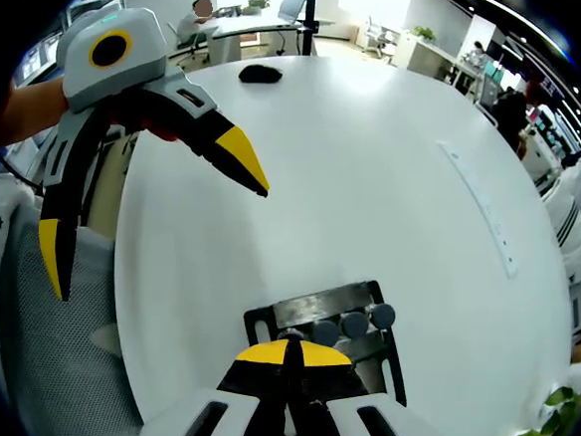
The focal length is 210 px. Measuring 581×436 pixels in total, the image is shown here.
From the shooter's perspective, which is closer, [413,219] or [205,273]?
[205,273]

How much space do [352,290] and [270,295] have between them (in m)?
0.080

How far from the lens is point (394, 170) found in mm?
283

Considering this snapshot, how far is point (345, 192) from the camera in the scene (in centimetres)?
25.5

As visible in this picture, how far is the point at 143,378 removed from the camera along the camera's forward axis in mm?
134

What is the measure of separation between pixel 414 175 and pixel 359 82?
32.1cm

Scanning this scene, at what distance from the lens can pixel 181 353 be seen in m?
0.155

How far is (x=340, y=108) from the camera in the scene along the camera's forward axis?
355 millimetres

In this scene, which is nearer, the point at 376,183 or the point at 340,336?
the point at 340,336

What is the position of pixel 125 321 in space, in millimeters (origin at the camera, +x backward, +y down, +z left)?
(-163, 109, 187)

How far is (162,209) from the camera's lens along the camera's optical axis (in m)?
0.233

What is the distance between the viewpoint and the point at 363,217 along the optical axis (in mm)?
239

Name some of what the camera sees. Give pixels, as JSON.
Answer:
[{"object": "white strip", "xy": [480, 200]}]

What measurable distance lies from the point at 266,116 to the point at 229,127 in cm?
23.3

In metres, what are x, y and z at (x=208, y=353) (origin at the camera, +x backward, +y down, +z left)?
(-0.159, 0.126, 0.079)

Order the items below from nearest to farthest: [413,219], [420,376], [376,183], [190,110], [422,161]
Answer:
1. [190,110]
2. [420,376]
3. [413,219]
4. [376,183]
5. [422,161]

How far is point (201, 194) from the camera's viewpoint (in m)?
0.244

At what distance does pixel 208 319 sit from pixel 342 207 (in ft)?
0.623
